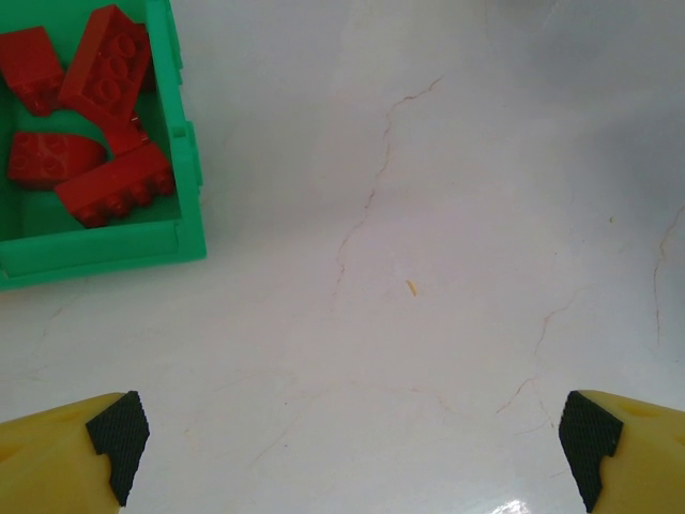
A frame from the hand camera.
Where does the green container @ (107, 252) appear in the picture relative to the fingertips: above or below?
The green container @ (107, 252) appears above the fingertips in the picture.
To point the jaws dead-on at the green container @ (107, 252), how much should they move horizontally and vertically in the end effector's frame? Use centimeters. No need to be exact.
It's 14 cm to the left and 3 cm down in the gripper's frame.
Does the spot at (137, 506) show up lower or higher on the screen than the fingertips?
In the photo, the spot at (137, 506) appears lower than the fingertips.
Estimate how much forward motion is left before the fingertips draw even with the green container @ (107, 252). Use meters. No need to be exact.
I'd say 0.14 m.
